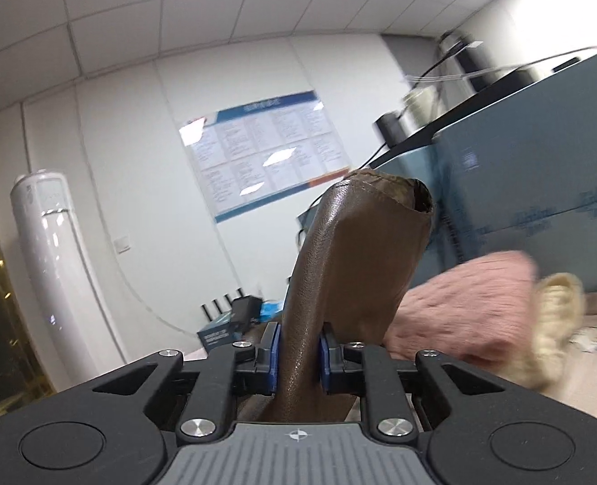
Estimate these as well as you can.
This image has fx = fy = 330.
Give an estimate of the distance between point (54, 155) and point (487, 195). Give it in centimetres. Roughly is fine. Use a full sentence.
Going straight from point (54, 155) to point (487, 195) covers 252 cm.
From this vantage point, how far off is point (487, 195), in centimetres? Roughly is fine. Use a full sentence.
The z-distance from the camera to point (487, 195) is 37 cm.
How much larger is the depth of point (307, 125) than that of point (541, 163), in centimetres? Roughly is fine. Use a full sentence.
The front-to-back separation from point (541, 163) back to point (307, 125) is 232 cm.
What is the depth value of point (479, 335), in centimetres? Roughly is fine. Use a full sentence.
Measured from the camera, point (479, 335) is 26 cm away.
closest to cam between point (389, 34) and point (54, 155)? Use a full sentence.
Looking at point (389, 34) and point (54, 155), what sits nearer the lens is point (54, 155).
What distance separates point (138, 140) from the camera, in centimetres? Roughly is fine. Use a full sentence.
Point (138, 140) has a depth from the camera of 211 cm.
How distant is point (138, 140) from point (541, 163), in centimetres? Roughly is fine. Use a full sentence.
The straight-line distance between point (541, 163) and point (138, 140) is 238 cm.
